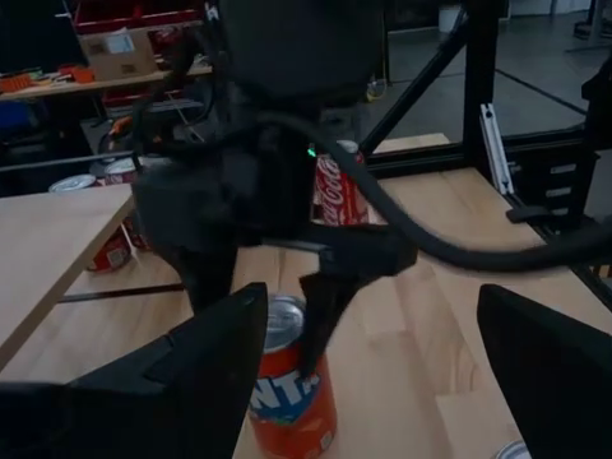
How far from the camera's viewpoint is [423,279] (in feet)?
1.521

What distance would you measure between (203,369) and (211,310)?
0.021 metres

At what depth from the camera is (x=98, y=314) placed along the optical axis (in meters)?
0.504

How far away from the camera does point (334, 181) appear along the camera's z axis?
51.0 centimetres

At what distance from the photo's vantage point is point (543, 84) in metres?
3.383

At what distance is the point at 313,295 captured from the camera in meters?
0.224

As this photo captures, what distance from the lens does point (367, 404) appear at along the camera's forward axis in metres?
0.340

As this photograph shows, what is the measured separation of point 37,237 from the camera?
14.75 inches

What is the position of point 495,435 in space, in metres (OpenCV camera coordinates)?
(0.144, 0.156, 0.299)

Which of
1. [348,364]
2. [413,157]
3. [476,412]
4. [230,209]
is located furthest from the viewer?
[413,157]

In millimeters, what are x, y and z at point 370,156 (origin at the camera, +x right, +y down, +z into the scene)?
(114, -128, 716)

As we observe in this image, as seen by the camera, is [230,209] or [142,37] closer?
[230,209]

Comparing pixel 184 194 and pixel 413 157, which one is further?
pixel 413 157

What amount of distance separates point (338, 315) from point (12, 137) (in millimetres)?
3220

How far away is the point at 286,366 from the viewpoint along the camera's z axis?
0.256m

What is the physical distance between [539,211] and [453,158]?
197 mm

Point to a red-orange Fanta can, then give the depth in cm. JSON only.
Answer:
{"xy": [292, 392], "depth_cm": 26.8}

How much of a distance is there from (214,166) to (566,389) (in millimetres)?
174
